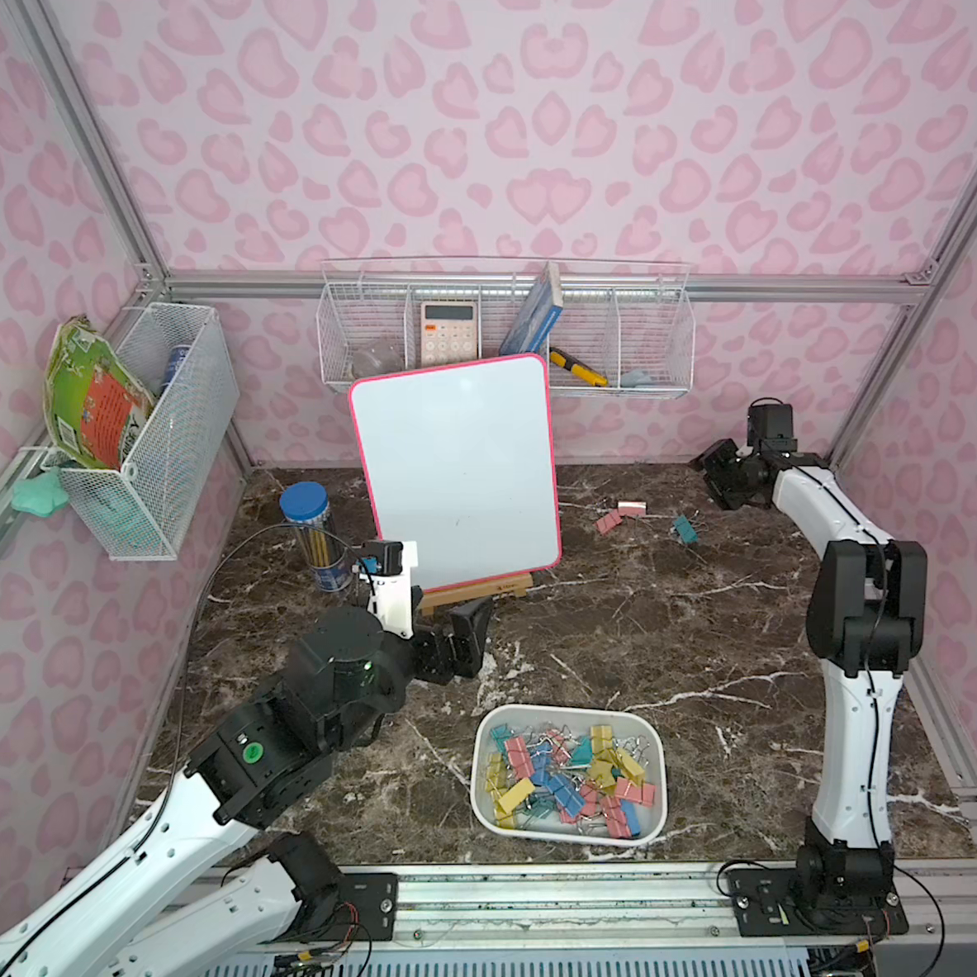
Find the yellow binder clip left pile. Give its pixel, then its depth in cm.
(507, 794), 77.9 cm
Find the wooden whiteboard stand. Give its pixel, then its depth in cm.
(514, 584), 99.0 cm
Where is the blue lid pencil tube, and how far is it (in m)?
(305, 506), 0.905 m
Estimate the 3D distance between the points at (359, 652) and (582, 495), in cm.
76.7
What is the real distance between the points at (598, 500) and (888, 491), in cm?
52.2
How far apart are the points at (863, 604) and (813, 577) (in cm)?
46.9
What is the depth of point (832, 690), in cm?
65.6
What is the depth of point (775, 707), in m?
0.912
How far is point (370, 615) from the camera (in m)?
0.503
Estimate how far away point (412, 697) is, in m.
0.928
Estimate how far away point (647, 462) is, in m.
1.260
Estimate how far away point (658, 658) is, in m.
0.962
